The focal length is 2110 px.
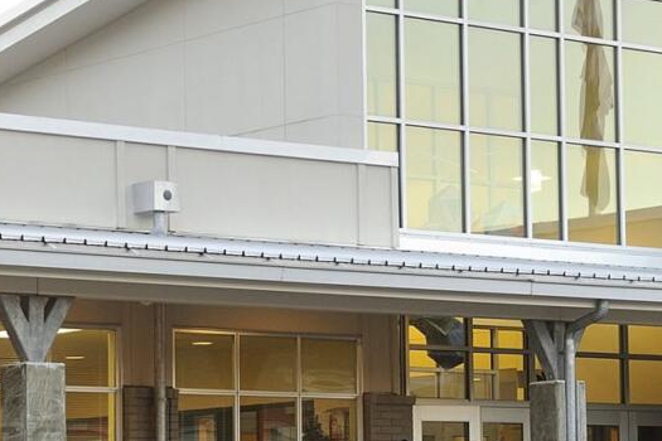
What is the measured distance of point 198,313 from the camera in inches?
924

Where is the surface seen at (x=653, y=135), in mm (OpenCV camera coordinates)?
(4344, -1144, 28425)

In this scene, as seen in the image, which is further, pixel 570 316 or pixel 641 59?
pixel 641 59

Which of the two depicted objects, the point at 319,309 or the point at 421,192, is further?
the point at 421,192

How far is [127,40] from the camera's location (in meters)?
29.0

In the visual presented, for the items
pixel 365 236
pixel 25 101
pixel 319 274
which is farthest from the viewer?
pixel 25 101

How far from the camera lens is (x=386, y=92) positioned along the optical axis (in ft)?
85.6

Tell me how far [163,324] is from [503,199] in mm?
5701

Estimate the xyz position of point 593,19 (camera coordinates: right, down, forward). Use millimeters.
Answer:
(3473, -2660, 28052)

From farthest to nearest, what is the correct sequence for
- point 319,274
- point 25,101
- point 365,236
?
point 25,101 → point 365,236 → point 319,274

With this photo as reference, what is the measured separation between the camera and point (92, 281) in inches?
745

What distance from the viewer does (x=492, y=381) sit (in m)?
26.2

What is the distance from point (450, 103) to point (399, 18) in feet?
4.10

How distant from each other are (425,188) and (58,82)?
264 inches

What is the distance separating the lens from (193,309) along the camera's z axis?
76.9ft

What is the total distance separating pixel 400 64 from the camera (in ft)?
85.9

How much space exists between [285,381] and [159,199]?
2.90 meters

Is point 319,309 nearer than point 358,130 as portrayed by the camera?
Yes

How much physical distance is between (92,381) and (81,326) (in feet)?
2.00

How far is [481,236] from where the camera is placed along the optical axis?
2634cm

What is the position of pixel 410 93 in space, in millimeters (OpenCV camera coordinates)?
(986, -1570, 26263)

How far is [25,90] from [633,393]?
995 centimetres

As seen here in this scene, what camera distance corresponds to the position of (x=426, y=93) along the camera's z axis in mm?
26417
